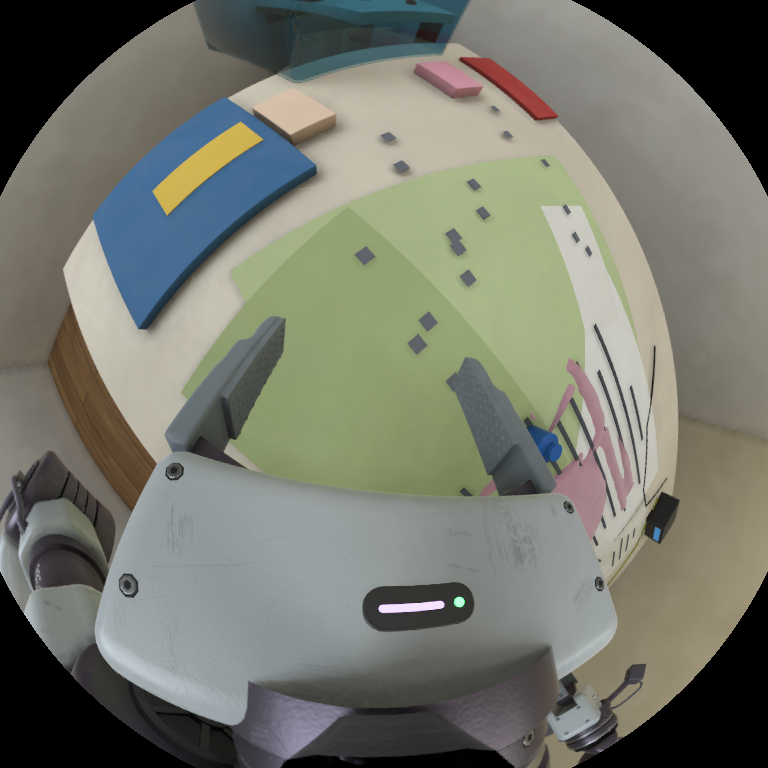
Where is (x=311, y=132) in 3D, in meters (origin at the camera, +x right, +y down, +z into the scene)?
(-0.092, -0.319, 0.206)

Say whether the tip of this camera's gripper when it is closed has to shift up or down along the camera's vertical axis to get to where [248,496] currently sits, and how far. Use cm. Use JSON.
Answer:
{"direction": "down", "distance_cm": 3.7}

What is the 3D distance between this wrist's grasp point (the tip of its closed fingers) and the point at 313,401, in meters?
0.135

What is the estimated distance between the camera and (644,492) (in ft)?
1.451

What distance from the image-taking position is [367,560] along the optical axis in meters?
0.035

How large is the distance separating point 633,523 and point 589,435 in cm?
60.9

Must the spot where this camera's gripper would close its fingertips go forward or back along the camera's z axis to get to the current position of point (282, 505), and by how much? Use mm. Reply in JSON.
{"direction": "back", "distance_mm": 106}

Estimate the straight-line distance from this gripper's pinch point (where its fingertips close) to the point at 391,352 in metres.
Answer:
0.121

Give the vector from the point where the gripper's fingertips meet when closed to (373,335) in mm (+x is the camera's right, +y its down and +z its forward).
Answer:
(-6, -32, 114)

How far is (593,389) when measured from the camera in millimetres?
324

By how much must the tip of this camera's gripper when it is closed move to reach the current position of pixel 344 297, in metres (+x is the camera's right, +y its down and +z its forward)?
(-0.035, -0.070, 0.104)

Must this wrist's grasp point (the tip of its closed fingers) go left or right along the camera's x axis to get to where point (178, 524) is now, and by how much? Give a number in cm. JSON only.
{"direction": "left", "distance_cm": 2.9}

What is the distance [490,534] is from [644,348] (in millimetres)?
657

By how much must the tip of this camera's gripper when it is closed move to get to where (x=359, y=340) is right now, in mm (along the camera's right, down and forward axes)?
(-20, -27, 112)

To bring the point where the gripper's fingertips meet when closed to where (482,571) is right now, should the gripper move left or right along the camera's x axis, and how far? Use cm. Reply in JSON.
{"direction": "right", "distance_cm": 2.3}

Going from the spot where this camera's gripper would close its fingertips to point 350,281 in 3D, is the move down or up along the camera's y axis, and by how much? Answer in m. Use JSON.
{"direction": "up", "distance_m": 0.087}

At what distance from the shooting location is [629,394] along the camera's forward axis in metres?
0.356

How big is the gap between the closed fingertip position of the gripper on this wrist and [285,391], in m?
0.145

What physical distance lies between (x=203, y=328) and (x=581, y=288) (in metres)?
0.521

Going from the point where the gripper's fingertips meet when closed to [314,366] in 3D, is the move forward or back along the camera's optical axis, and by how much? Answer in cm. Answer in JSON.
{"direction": "forward", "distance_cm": 10.8}
